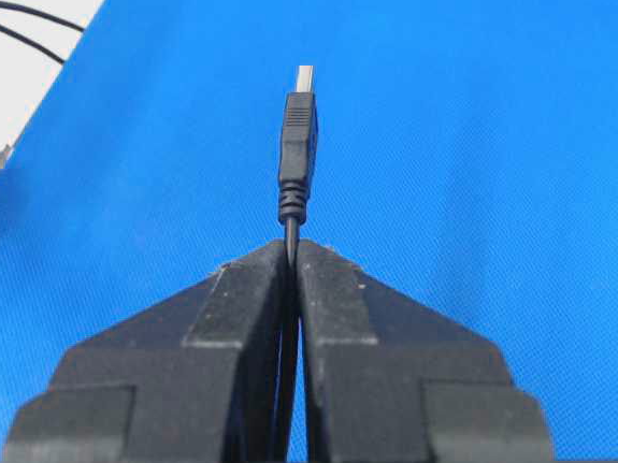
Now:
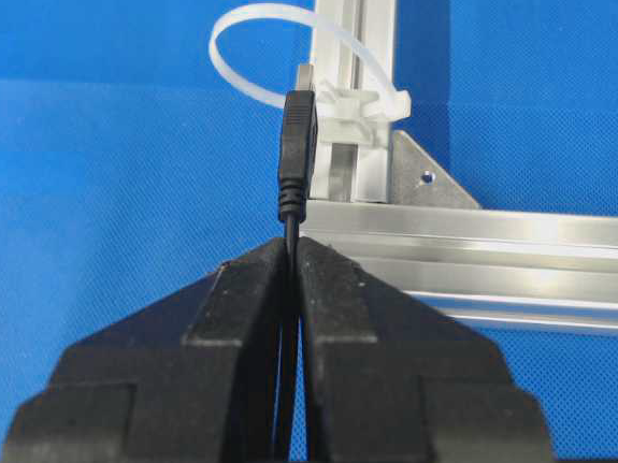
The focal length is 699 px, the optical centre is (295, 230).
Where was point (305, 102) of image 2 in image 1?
moved
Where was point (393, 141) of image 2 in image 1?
out of view
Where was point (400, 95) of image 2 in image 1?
out of view
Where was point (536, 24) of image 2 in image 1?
out of view
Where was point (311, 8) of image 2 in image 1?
out of view
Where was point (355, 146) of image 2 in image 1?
out of view
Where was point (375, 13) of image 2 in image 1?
out of view
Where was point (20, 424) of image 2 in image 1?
on the gripper
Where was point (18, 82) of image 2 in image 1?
out of view
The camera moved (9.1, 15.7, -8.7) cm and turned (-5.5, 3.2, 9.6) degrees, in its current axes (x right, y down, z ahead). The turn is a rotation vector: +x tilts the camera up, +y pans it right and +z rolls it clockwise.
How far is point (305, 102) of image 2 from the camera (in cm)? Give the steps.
Same point in image 1: it moved, so can't triangulate
Depth by eye ≈ 16.6 cm
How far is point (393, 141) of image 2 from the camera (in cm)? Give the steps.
Same point in image 1: out of view, so can't triangulate
Depth by eye ≈ 22.8 cm
